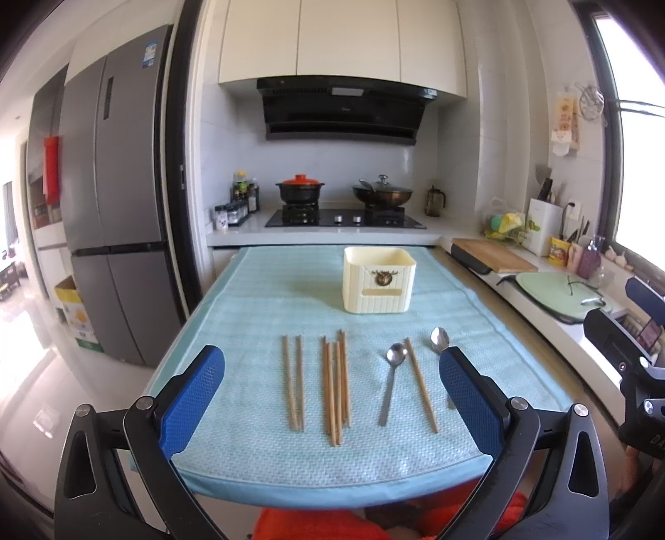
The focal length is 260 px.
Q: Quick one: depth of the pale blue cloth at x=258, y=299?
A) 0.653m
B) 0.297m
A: A) 0.653m
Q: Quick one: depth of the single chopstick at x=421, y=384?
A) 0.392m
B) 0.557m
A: A) 0.392m
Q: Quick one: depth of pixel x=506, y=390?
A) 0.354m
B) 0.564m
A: A) 0.354m
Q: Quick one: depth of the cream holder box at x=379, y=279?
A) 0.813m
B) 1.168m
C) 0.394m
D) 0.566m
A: D) 0.566m
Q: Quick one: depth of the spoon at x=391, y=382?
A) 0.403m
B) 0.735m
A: A) 0.403m
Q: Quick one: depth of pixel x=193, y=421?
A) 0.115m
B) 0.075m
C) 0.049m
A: B) 0.075m
